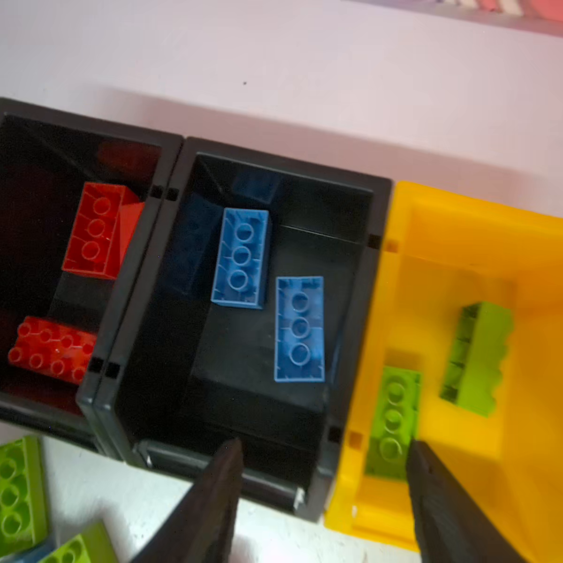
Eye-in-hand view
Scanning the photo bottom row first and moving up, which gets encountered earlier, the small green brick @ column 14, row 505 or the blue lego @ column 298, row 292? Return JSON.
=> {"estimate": "the small green brick"}
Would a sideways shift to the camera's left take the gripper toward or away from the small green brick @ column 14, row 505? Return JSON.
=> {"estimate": "toward"}
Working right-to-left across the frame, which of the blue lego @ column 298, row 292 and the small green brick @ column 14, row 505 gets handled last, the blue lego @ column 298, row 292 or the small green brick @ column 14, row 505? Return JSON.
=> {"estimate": "the small green brick"}
